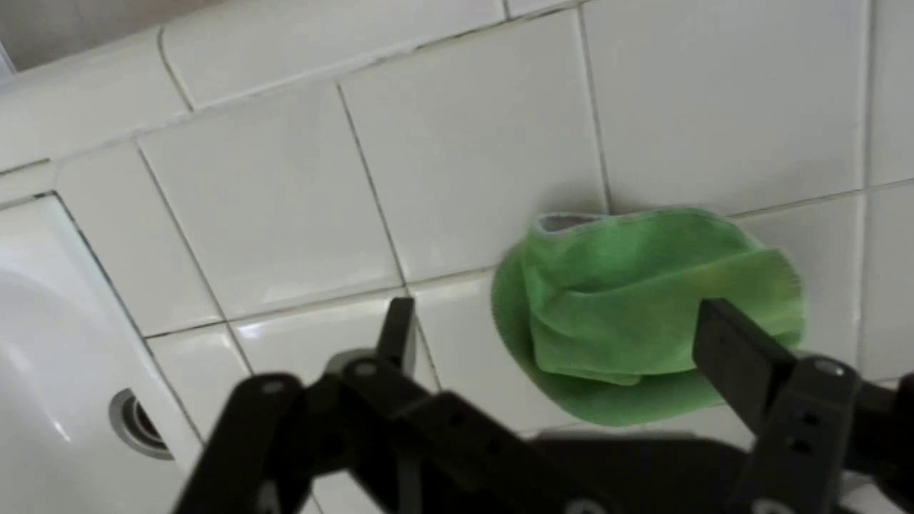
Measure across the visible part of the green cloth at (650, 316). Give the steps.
Actual size ≈ 13.4 cm
Edges: (495, 324), (803, 309)
Apparent size = √((803 − 495)² + (324 − 309)²) = 308 px
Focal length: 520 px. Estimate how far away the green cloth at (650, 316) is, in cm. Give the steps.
Depth = focal length × actual size / apparent size = 520 × 13.4 / 308 = 22.6 cm
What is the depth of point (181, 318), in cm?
30.7
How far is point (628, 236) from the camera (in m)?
0.245
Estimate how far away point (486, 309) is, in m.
0.285
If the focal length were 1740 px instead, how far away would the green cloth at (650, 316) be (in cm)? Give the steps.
Depth = focal length × actual size / apparent size = 1740 × 13.4 / 308 = 75.7 cm
